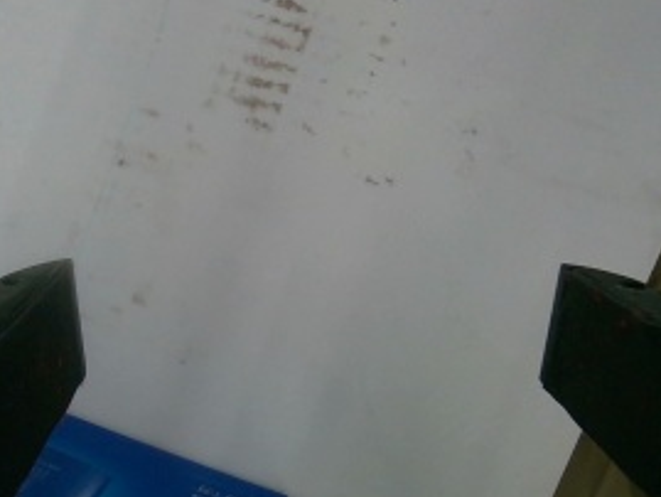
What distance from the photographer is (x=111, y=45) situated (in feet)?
0.923

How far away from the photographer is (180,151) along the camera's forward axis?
288mm

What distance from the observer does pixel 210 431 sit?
0.975 ft

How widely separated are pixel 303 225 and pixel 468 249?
93 millimetres

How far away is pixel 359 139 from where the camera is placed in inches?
11.84

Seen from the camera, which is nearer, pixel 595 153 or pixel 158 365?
pixel 158 365

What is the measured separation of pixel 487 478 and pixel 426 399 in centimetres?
5.8

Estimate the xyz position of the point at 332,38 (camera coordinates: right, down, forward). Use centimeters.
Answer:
(0.1, -11.6, 29.7)

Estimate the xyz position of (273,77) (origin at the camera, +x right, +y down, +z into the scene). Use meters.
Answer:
(-0.032, -0.094, 0.293)

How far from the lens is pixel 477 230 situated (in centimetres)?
31.0

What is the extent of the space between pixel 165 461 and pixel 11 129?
203 millimetres

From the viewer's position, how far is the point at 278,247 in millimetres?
297

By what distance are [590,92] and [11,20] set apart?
324 mm

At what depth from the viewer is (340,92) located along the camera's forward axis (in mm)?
298

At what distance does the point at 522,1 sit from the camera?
1.016 feet

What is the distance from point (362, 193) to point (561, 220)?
111mm

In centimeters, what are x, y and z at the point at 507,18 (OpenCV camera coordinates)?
(9.6, -12.7, 30.9)

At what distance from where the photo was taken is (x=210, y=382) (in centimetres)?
29.6

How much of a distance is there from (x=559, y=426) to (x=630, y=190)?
138 mm

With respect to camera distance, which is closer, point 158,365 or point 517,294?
point 158,365
